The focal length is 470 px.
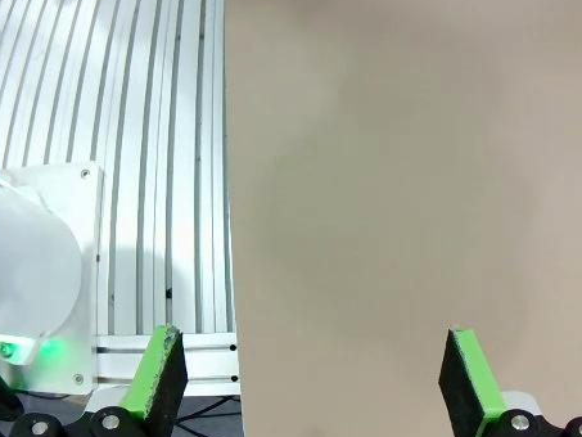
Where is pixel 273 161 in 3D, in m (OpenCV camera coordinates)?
(-0.013, -0.041, 0.330)

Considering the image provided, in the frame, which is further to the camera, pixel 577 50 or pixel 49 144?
pixel 49 144

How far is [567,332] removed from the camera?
0.296m

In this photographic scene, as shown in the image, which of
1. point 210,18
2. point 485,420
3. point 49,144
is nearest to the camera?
point 485,420

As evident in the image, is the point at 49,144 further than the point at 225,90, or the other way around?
the point at 49,144

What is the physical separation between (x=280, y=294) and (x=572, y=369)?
8.86 inches

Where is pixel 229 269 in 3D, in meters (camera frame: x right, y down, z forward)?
(-0.060, 0.050, 0.449)

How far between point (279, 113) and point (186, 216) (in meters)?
0.174

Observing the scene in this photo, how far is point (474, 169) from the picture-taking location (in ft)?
1.092

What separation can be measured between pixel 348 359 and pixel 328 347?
0.61 inches

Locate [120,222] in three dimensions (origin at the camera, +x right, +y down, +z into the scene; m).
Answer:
(-0.179, 0.005, 0.464)

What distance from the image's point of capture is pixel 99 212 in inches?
18.16

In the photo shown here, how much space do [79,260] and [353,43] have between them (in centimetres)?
33.6

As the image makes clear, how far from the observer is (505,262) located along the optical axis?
312 mm

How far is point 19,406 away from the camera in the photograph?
39.4cm

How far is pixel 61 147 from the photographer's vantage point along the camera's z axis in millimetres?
489

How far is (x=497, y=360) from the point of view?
291mm

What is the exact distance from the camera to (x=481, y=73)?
35.9 cm

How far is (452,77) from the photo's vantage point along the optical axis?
356 mm

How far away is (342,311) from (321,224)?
61 mm

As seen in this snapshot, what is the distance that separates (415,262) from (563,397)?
0.511ft

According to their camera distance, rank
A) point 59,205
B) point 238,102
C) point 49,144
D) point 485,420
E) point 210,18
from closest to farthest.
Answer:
point 485,420 → point 238,102 → point 59,205 → point 49,144 → point 210,18

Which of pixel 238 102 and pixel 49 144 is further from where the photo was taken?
pixel 49 144
